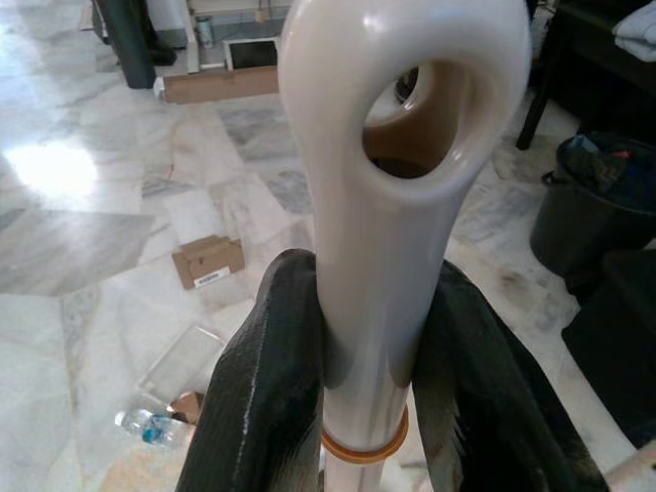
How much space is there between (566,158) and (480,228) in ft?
0.942

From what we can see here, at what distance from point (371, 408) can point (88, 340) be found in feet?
3.315

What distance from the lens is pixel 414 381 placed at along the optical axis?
0.285 ft

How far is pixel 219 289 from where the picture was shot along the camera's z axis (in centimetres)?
101.9

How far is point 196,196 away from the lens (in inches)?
49.46

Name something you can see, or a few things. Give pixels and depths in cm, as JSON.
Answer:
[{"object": "broom handle", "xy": [379, 236], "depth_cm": 6.0}]

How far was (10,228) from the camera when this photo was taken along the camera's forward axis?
3.798 ft

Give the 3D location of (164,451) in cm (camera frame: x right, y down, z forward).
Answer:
(-31.0, 37.8, 76.3)

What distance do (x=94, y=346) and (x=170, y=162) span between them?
26.86 inches

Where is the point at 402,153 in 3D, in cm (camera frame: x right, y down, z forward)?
(1.1, -1.5, 6.6)

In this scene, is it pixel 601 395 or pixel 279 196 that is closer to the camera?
pixel 601 395

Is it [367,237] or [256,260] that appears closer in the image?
[367,237]

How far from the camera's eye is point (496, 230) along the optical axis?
116.7 cm

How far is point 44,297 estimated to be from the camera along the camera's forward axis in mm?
997

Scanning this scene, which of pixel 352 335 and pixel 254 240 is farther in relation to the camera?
pixel 254 240

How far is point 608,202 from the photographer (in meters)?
0.868

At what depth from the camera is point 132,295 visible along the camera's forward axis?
100.4 centimetres

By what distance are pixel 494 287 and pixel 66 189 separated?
50.52 inches
